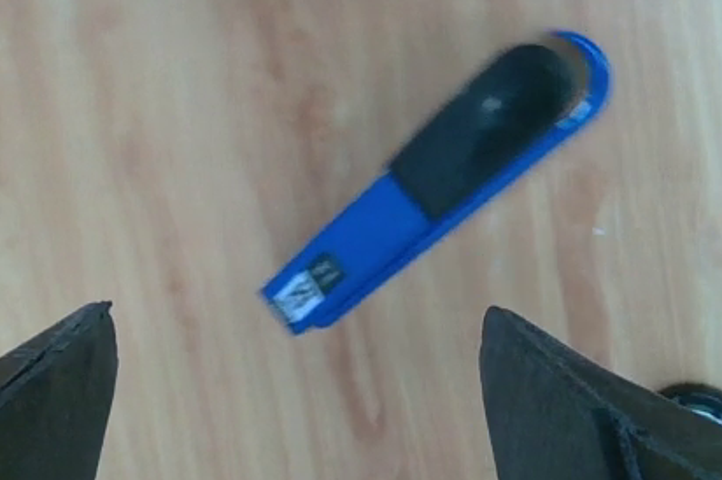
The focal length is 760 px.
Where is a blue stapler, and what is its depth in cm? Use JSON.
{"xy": [530, 100], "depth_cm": 21.9}
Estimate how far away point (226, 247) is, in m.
0.34
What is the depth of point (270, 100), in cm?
32.0
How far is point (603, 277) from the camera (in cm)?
28.1
